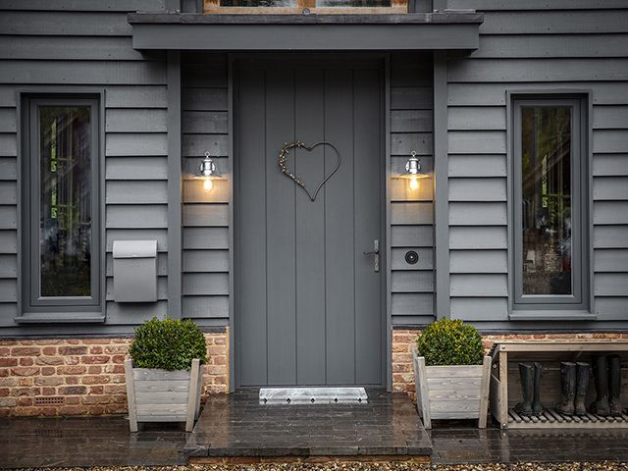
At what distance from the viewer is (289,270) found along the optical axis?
574cm

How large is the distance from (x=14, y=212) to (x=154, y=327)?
143cm

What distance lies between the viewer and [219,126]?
18.2 ft

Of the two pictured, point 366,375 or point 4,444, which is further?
point 366,375

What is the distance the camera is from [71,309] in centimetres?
548

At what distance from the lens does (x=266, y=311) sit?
18.8ft

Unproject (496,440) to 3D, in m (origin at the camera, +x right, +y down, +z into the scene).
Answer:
(1.20, 1.35, 4.79)

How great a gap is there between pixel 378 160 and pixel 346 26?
1088 mm

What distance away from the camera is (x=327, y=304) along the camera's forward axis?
226 inches

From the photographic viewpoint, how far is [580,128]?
5527 mm

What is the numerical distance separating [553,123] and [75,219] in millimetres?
3734

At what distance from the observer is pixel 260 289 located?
5.72 metres

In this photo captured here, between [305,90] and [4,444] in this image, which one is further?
[305,90]

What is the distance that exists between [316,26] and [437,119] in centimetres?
112

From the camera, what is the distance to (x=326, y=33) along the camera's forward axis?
17.1 ft

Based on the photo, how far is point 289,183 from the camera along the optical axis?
5734mm

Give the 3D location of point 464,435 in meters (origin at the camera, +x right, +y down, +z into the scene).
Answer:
(1.02, 1.35, 4.90)

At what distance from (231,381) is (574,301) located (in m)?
2.69

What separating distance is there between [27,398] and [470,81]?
4.07 m

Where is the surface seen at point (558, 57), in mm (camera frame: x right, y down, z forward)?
(1839, -1338, 5441)
